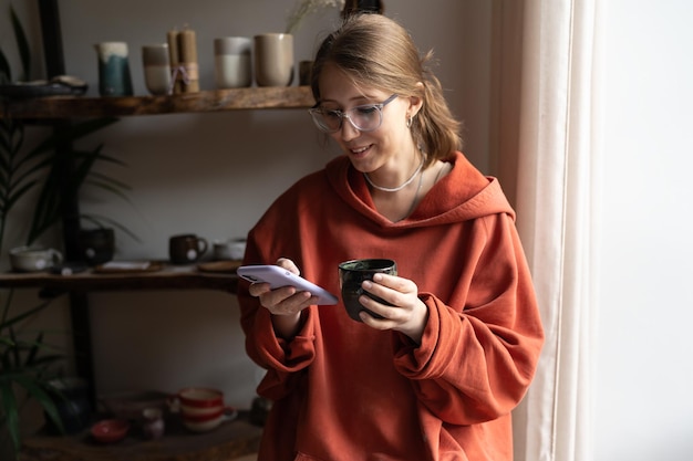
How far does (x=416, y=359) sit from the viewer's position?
3.92 feet

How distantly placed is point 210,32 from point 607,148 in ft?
3.94

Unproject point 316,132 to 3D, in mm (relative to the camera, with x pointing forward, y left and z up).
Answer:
(2080, 96, 310)

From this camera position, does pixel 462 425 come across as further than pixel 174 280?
No

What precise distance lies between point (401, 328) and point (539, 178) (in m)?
0.52

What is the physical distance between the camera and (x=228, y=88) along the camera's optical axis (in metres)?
1.79

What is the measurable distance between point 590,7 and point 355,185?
0.61 metres

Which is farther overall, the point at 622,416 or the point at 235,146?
the point at 235,146

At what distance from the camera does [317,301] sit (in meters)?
1.24

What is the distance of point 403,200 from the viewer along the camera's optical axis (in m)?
1.43

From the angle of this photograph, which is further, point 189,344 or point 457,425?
point 189,344

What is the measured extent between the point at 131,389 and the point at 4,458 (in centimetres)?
49

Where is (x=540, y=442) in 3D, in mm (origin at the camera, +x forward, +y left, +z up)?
(1515, -446, -488)

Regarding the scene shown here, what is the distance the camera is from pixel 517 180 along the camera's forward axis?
155cm

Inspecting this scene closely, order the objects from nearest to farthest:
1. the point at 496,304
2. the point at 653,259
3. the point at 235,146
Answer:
the point at 496,304 < the point at 653,259 < the point at 235,146

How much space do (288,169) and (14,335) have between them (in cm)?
109

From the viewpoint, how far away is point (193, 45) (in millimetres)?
1813

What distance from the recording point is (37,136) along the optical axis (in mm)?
2125

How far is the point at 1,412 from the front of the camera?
2.27m

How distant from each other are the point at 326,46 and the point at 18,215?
1350mm

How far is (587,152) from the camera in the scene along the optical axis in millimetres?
1426

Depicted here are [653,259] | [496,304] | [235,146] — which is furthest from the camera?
[235,146]

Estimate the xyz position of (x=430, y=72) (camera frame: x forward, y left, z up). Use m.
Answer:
(1.46, -0.19, 0.35)
